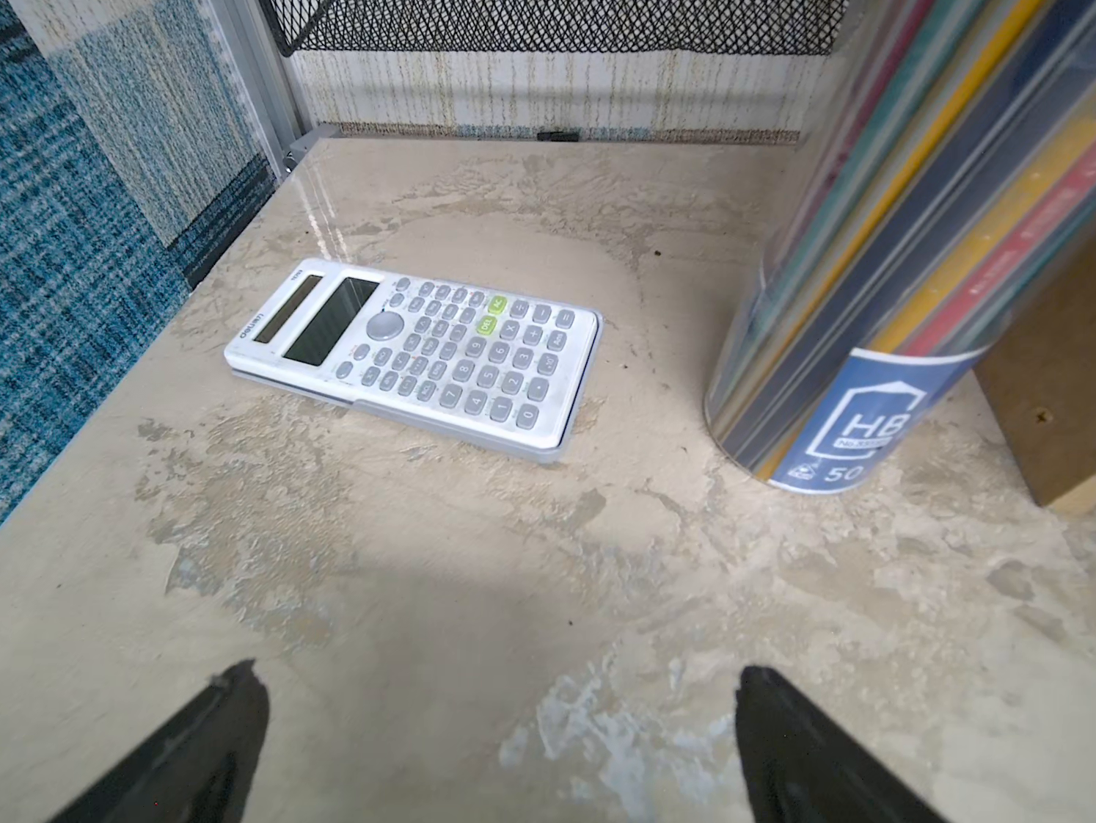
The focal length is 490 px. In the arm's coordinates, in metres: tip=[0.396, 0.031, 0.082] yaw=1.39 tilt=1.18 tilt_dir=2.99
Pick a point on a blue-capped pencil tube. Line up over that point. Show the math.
Blue-capped pencil tube: at (891, 288)
Where the gripper would land: (521, 751)
Gap right in the picture ≈ 0.100 m
Gap up in the picture ≈ 0.078 m
Picture right, in the arm's axes = (cos(yaw), sin(yaw)) = (cos(1.39), sin(1.39)) = (0.180, 0.984)
Picture up, in the arm's axes = (-sin(yaw), cos(yaw)) = (-0.984, 0.180)
Move = gap right * picture right + gap up * picture up = 0.100 * (0.180, 0.984) + 0.078 * (-0.984, 0.180) = (-0.059, 0.112) m
Goal = tip + move = (0.396, 0.031) + (-0.059, 0.112) = (0.337, 0.143) m
Distance to move = sqrt((-0.059)^2 + 0.112^2) = 0.127 m
Lined up to begin with (within 0.02 m)? 0.127 >= 0.02, so no
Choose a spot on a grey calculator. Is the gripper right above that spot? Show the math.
Grey calculator: at (418, 360)
Where the gripper would land: (521, 751)
Gap right in the picture ≈ -0.043 m
Gap up in the picture ≈ 0.140 m
Picture right, in the arm's axes = (cos(yaw), sin(yaw)) = (cos(1.39), sin(1.39)) = (0.180, 0.984)
Picture up, in the arm's axes = (-sin(yaw), cos(yaw)) = (-0.984, 0.180)
Move = gap right * picture right + gap up * picture up = -0.043 * (0.180, 0.984) + 0.140 * (-0.984, 0.180) = (-0.146, -0.017) m
Goal = tip + move = (0.396, 0.031) + (-0.146, -0.017) = (0.250, 0.014) m
Distance to move = sqrt((-0.146)^2 + (-0.017)^2) = 0.147 m
Lined up (within 0.02 m)? 0.147 >= 0.02, so no
